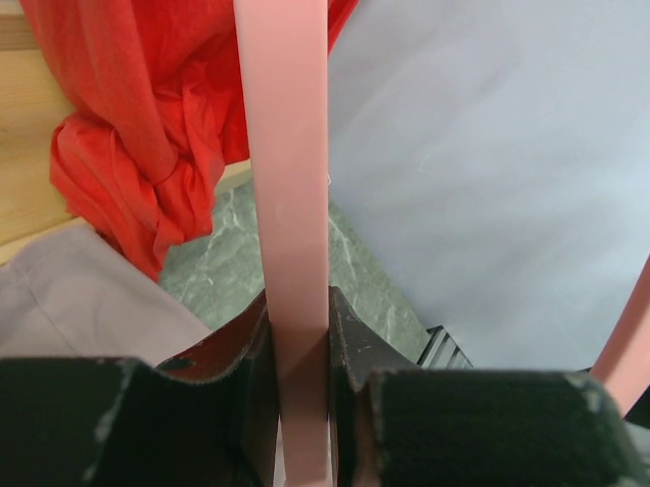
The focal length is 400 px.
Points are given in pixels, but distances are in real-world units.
Input: The spot at (504,133) and the spot at (608,315): distance? No need to be exact.
Output: ~28 centimeters
Input: Range to the spot at (169,105)? No need to be exact.
Output: ~33 centimeters
Input: Can you tell me whether the spot at (237,117) or the spot at (504,133) is closer to the camera?
Output: the spot at (237,117)
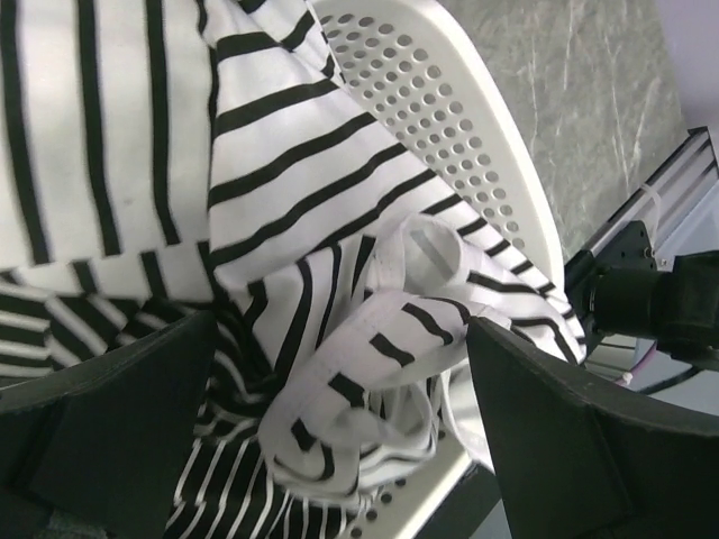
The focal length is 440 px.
Input: The spot at (379,281) and the spot at (285,248): distance? No need to be exact.
Output: ~4 centimeters
Input: Range to the spot at (169,434)? No need to be exact.
Output: ~11 centimeters
Input: Can you tell me whether the spot at (103,435) or the spot at (285,248) is closer to the camera?
Output: the spot at (103,435)
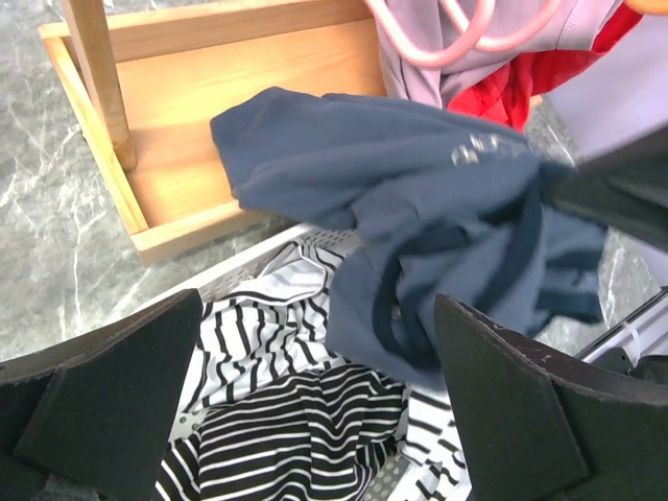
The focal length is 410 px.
Input: The spot at (667,215) and the spot at (551,174): distance? No need to be exact.
Output: ~6 centimeters
Input: Range to the spot at (228,450)? No need to be exact.
Output: ~27 centimeters
Input: Can you tell me whether the spot at (467,104) or the spot at (551,174) is closer to the camera?
Output: the spot at (551,174)
